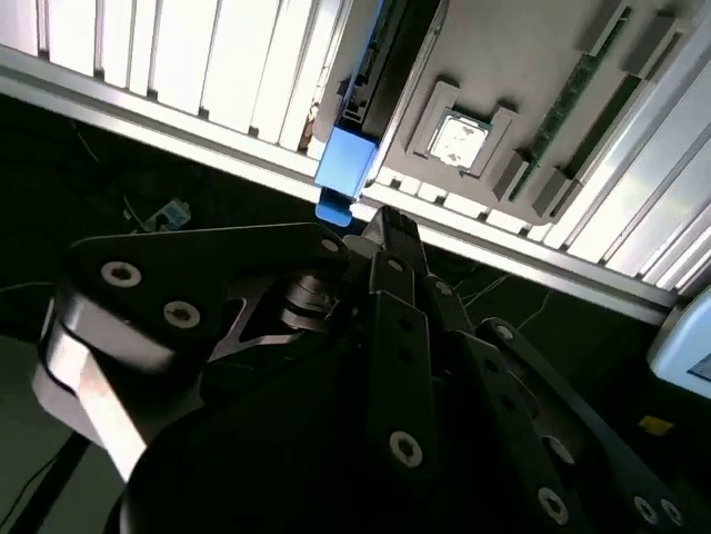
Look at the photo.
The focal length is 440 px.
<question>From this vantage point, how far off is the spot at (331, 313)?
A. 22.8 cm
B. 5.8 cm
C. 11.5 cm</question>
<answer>C</answer>
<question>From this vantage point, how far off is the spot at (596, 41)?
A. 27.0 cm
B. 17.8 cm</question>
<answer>A</answer>
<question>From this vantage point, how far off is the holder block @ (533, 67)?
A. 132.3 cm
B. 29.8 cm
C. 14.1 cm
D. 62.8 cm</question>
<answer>B</answer>
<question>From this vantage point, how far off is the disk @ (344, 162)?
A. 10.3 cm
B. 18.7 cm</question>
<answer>B</answer>
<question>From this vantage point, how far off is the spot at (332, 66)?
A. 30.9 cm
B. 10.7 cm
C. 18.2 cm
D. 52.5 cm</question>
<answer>A</answer>
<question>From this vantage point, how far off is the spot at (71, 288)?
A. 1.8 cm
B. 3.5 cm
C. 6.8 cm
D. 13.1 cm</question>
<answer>C</answer>
